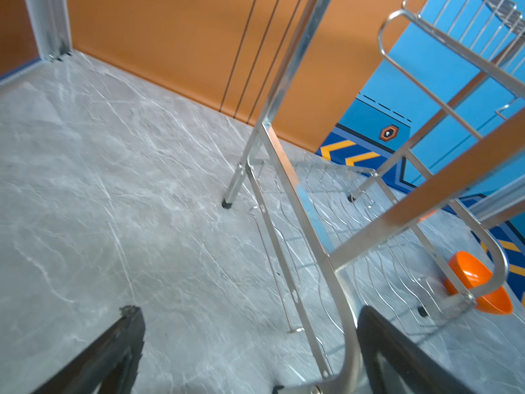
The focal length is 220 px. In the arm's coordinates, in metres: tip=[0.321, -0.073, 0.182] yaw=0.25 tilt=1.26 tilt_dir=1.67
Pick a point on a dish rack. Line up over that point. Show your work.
Dish rack: pixel (373, 234)
Where the gripper would land: (175, 374)
Error right in the picture ≈ 0.068 m
Error up in the picture ≈ 0.044 m
Picture right, in the arm's axes = (cos(yaw), sin(yaw)) = (cos(0.25), sin(0.25)) = (0.969, 0.247)
Picture up, in the arm's axes = (-sin(yaw), cos(yaw)) = (-0.247, 0.969)
Move = error right × picture right + error up × picture up = 0.068 × (0.969, 0.247) + 0.044 × (-0.247, 0.969) = (0.055, 0.059) m
New position = tip + move = (0.321, -0.073) + (0.055, 0.059) = (0.376, -0.014) m
Length of the move = √(0.055² + 0.059²) = 0.081 m
Lined up to begin with (within 0.02 m)? 0.081 ≥ 0.02, so no
